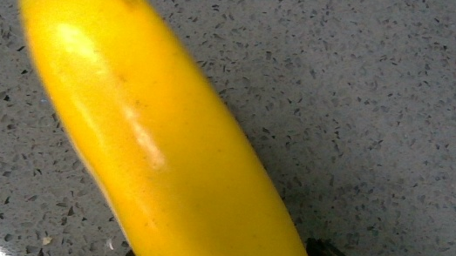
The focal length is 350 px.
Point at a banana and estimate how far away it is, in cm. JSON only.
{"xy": [180, 174], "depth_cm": 6.6}
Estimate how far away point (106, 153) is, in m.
0.069
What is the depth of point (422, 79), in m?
0.125
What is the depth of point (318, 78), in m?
0.119
